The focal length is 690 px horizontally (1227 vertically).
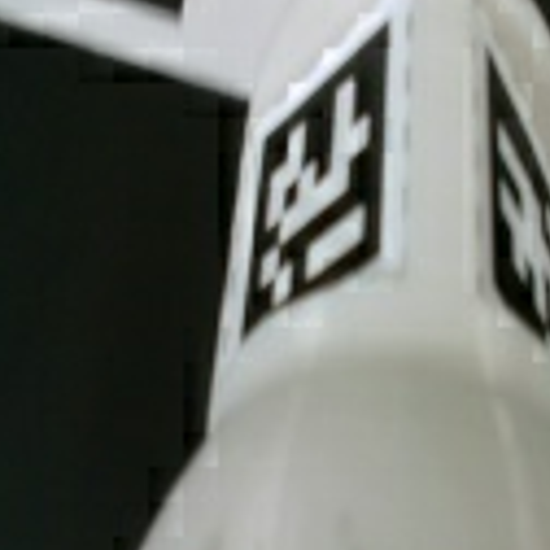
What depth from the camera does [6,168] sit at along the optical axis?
0.699 feet

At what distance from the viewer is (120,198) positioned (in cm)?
21.1

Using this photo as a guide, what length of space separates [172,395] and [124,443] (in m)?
0.015

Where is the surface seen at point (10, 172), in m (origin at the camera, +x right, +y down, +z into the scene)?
(-0.078, -0.017, 0.212)

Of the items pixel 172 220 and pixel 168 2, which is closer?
pixel 172 220

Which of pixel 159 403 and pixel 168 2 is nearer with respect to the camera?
pixel 159 403

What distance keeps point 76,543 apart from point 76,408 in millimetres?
21

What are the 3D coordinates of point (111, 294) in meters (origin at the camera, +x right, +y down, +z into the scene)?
(-0.047, 0.003, 0.202)

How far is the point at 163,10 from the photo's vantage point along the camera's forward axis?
22.9 cm

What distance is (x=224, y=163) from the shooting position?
21.4cm

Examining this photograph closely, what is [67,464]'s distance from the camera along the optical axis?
0.618 ft

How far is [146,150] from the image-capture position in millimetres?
215

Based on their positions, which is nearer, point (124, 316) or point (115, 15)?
point (124, 316)

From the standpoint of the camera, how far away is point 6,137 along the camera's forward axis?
216 mm

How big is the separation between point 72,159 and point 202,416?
0.204 feet

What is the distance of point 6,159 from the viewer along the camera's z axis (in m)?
0.214

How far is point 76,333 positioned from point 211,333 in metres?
0.037

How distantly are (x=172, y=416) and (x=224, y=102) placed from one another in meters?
0.061

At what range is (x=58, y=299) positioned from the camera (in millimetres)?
202

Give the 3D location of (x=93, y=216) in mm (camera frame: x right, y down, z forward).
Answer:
(-53, -10, 209)
